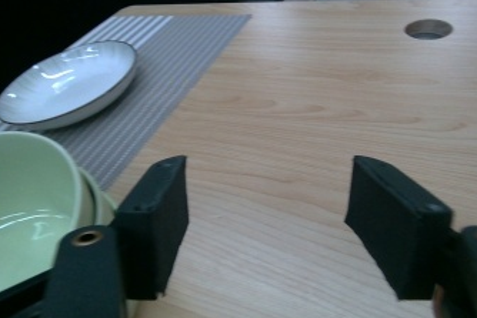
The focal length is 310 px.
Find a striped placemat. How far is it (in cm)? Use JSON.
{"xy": [180, 42], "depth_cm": 46.5}
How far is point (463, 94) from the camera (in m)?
0.28
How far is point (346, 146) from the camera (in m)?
0.27
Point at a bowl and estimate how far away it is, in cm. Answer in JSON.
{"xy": [17, 198], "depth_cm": 18.5}
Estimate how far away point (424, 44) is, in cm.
34.2
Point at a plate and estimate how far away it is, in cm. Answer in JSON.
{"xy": [73, 84], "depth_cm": 42.8}
